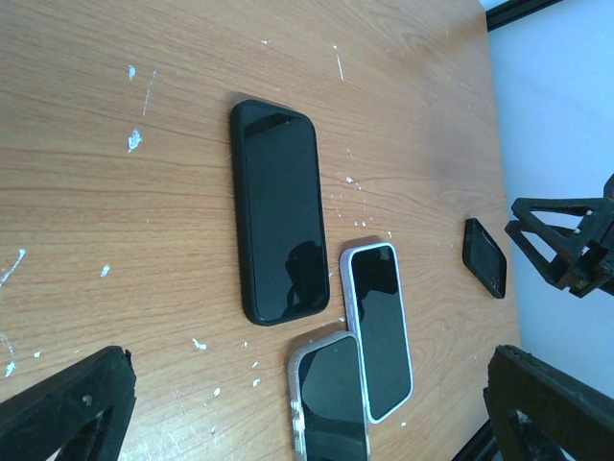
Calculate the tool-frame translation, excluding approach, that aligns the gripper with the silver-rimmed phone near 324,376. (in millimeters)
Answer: right 12, down 142
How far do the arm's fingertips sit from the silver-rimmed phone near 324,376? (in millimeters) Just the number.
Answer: 197
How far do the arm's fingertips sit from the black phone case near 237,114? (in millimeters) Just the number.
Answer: 192
